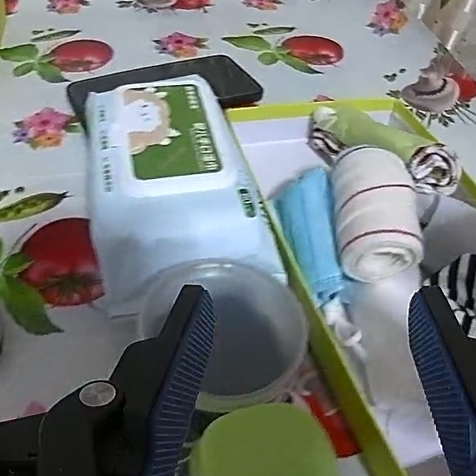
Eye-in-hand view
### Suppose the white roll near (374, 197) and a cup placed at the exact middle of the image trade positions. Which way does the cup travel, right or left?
right

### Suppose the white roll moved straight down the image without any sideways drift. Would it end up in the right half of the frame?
yes

